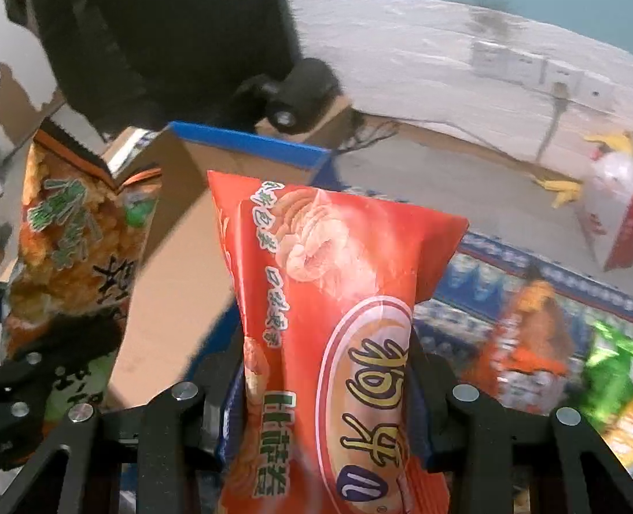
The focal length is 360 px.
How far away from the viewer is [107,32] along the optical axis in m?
0.49

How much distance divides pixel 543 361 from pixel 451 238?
161mm

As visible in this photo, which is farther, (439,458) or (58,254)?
(58,254)

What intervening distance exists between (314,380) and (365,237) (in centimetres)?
4.0

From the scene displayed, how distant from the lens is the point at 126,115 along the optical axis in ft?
2.32

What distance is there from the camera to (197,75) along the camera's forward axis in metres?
0.70

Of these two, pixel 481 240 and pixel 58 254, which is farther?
pixel 481 240

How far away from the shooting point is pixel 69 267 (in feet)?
0.39

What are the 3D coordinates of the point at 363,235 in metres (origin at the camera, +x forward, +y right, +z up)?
(0.095, 0.013, 0.006)

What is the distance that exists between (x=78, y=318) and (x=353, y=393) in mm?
117

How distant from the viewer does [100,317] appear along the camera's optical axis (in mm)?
134

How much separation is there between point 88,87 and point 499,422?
92.3cm

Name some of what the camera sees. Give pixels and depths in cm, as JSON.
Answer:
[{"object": "green packet", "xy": [618, 371], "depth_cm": 18.7}, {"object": "cardboard box", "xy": [179, 266], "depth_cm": 39.4}, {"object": "red snack bag", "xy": [341, 324], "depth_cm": 9.1}, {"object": "orange packet", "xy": [532, 335], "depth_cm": 20.9}, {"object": "white-and-red bag", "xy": [624, 208], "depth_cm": 46.4}]

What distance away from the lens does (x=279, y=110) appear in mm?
840

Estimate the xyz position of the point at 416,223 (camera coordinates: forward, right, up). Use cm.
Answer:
(9.6, 2.8, 0.9)

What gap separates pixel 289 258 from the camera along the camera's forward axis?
9.6 centimetres

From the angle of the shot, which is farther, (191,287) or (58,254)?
(191,287)

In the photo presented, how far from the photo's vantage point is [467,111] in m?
0.79
